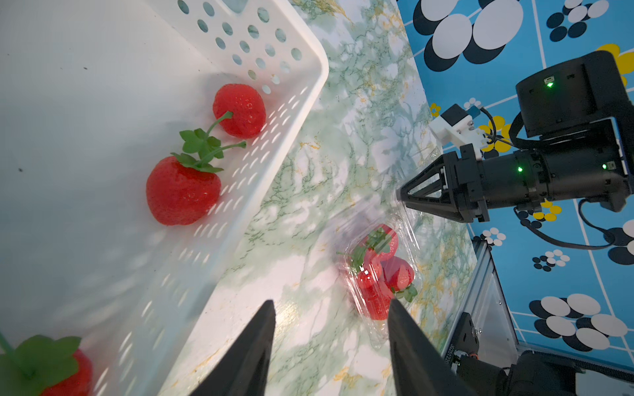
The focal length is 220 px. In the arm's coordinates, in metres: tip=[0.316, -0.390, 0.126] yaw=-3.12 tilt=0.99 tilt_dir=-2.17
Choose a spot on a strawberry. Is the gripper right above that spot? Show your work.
Strawberry: pixel (238, 99)
Going straight down, the gripper lands at: (234, 286)
Gap right in the picture ≈ -0.023 m
Gap up in the picture ≈ 0.131 m
Picture right, in the arm's axes = (cos(yaw), sin(yaw)) = (cos(-3.12), sin(-3.12)) = (-1.000, -0.022)
Picture up, in the arm's axes = (-sin(yaw), cos(yaw)) = (0.022, -1.000)
Move = gap right * picture right + gap up * picture up = -0.023 * (-1.000, -0.022) + 0.131 * (0.022, -1.000) = (0.026, -0.130) m
Goal = tip + move = (0.316, -0.390) + (0.026, -0.130) = (0.342, -0.520) m
Length of the move = sqrt(0.026^2 + (-0.130)^2) = 0.133 m
Lined up (within 0.02 m)? 0.133 >= 0.02, so no
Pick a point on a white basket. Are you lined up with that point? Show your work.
White basket: pixel (122, 341)
Going straight down, the gripper lands at: (234, 286)
Gap right in the picture ≈ -0.061 m
Gap up in the picture ≈ -0.021 m
Picture right, in the arm's axes = (cos(yaw), sin(yaw)) = (cos(-3.12), sin(-3.12)) = (-1.000, -0.022)
Picture up, in the arm's axes = (-sin(yaw), cos(yaw)) = (0.022, -1.000)
Move = gap right * picture right + gap up * picture up = -0.061 * (-1.000, -0.022) + (-0.021) * (0.022, -1.000) = (0.061, 0.022) m
Goal = tip + move = (0.316, -0.390) + (0.061, 0.022) = (0.377, -0.368) m
Length of the move = sqrt(0.061^2 + 0.022^2) = 0.065 m
Lined up (within 0.02 m)? 0.065 >= 0.02, so no
